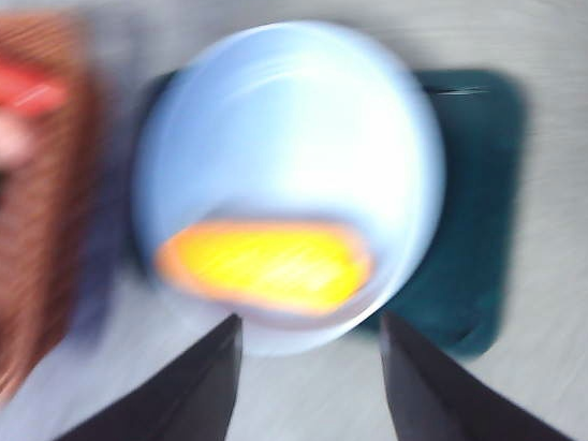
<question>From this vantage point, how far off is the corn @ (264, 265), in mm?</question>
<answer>272 millimetres</answer>
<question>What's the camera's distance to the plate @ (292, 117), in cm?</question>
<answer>31.5 centimetres</answer>
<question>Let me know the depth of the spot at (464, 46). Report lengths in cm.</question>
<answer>27.7 centimetres</answer>
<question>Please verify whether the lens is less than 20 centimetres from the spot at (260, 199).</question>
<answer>no</answer>
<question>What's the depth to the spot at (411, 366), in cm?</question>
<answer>9.2 centimetres</answer>
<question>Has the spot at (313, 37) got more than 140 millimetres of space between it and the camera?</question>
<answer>yes</answer>
